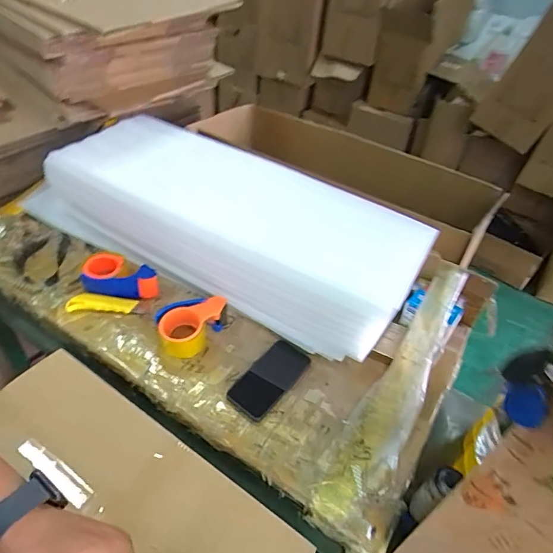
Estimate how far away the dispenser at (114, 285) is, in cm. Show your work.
Edge pixels: (81, 271), (158, 285)
Real size ≈ 16.3 cm
Size in pixels = √((158 - 81)² + (285 - 271)²) = 78 px
Focal length ≈ 430 px
Depth = focal length · real size / size in pixels = 430 · 16.3 / 78 = 89.9 cm
